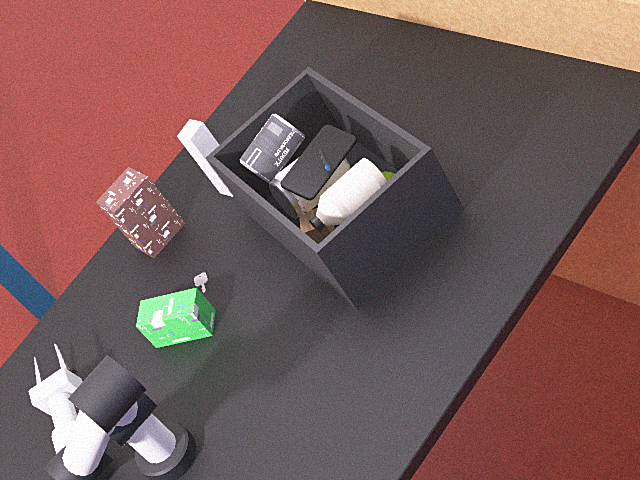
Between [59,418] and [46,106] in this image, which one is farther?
[46,106]

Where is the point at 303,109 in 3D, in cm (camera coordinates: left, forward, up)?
(3.1, 231.4, 24.8)

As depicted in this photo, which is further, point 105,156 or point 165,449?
point 105,156

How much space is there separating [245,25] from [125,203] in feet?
6.944

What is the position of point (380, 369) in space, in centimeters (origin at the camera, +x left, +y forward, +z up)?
(-10.0, 200.7, -21.4)

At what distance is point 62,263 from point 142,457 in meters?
1.974

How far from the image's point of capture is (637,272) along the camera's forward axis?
2797mm

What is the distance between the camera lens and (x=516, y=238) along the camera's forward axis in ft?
6.735

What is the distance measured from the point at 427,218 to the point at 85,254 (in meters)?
2.052

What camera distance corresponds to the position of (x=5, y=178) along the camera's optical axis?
4360mm

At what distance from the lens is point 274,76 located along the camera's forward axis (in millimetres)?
2595

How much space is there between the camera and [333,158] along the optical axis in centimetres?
217.6

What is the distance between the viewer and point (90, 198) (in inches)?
160.75

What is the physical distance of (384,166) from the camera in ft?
7.499

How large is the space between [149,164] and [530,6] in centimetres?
209.0

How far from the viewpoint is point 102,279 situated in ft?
7.982

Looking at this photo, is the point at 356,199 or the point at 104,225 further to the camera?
the point at 104,225
